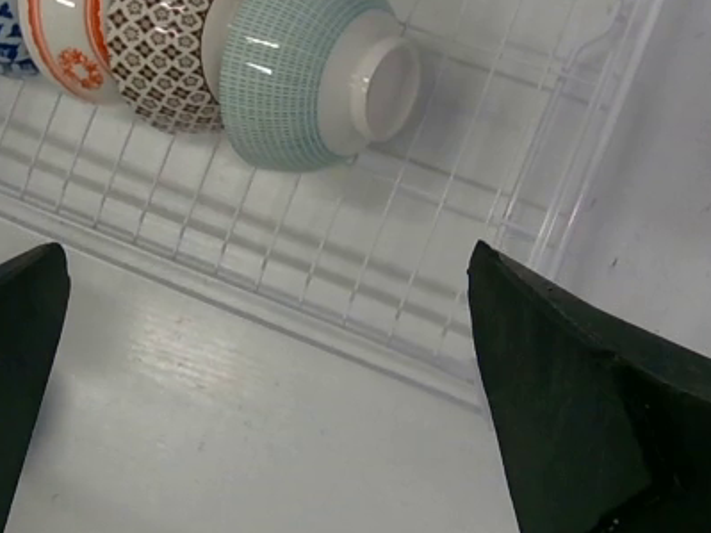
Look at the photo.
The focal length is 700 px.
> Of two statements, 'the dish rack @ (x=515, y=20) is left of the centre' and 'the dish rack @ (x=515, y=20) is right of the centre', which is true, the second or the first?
the second
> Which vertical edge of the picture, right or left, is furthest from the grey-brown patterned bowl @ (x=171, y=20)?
right
